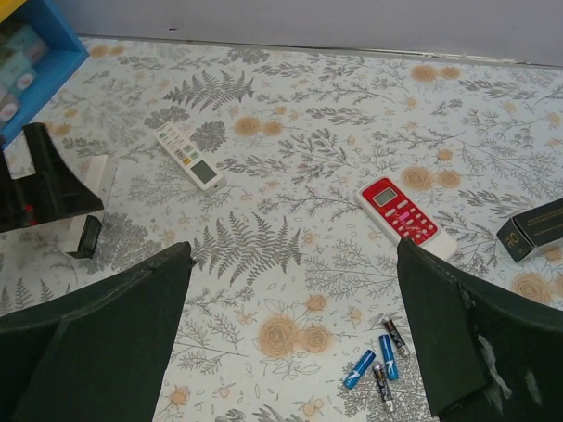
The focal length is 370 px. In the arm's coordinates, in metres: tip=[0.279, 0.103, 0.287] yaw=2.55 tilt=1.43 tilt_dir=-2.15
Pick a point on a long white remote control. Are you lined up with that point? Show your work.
Long white remote control: at (209, 178)
Going straight down, the gripper lands at: (327, 359)
Gap right in the picture ≈ -0.149 m
Gap up in the picture ≈ 0.227 m
Picture right, in the arm's axes = (cos(yaw), sin(yaw)) = (cos(2.55), sin(2.55)) = (-0.830, 0.558)
Picture up, in the arm's axes = (-sin(yaw), cos(yaw)) = (-0.558, -0.830)
Move = gap right × picture right + gap up × picture up = -0.149 × (-0.830, 0.558) + 0.227 × (-0.558, -0.830) = (-0.003, -0.272) m
Target = tip + move = (0.279, 0.103) + (-0.003, -0.272) = (0.276, -0.169) m
Length of the move = √((-0.003)² + (-0.272)²) = 0.272 m
Lined up (within 0.02 m)? 0.272 ≥ 0.02, so no
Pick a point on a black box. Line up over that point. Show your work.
Black box: at (559, 222)
Going straight down, the gripper lands at: (327, 359)
Gap right in the picture ≈ 0.250 m
Gap up in the picture ≈ 0.121 m
Picture right, in the arm's axes = (cos(yaw), sin(yaw)) = (cos(2.55), sin(2.55)) = (-0.830, 0.558)
Picture up, in the arm's axes = (-sin(yaw), cos(yaw)) = (-0.558, -0.830)
Move = gap right × picture right + gap up × picture up = 0.250 × (-0.830, 0.558) + 0.121 × (-0.558, -0.830) = (-0.275, 0.039) m
Target = tip + move = (0.279, 0.103) + (-0.275, 0.039) = (0.004, 0.142) m
Length of the move = √((-0.275)² + 0.039²) = 0.278 m
Lined up before moving (within 0.02 m)? 0.278 ≥ 0.02, so no
